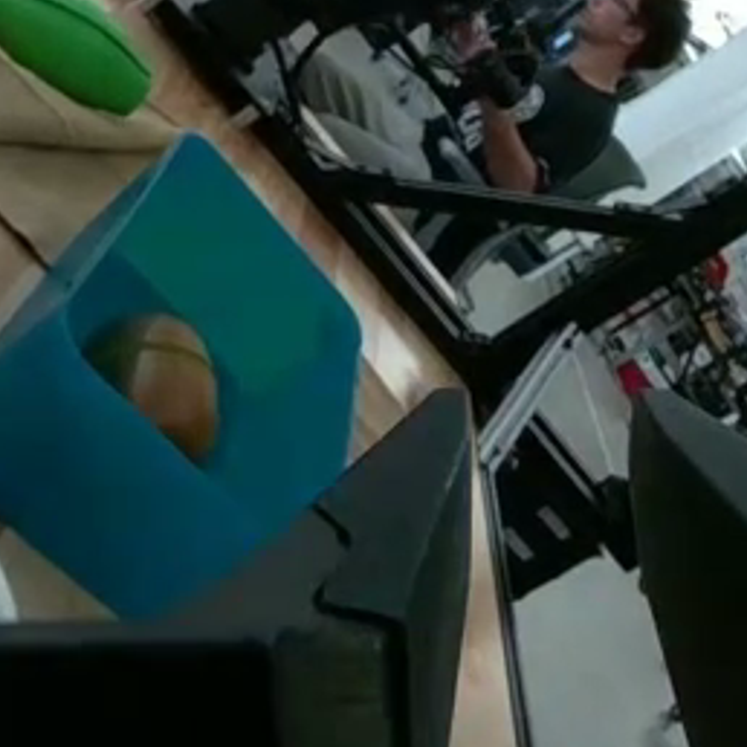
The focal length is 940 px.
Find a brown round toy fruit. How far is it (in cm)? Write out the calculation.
Position in the image: (149, 357)
Opposite edges: (120, 324), (218, 423)
Span in pixels = sqrt((218 - 120)^2 + (423 - 324)^2) = 139 px
Actual span ≈ 5.1 cm
Depth = focal length * actual span / span in pixels = 940 * 5.1 / 139 = 34.5 cm
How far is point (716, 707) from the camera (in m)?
0.08
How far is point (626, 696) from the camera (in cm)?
345.8
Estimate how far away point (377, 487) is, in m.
0.08
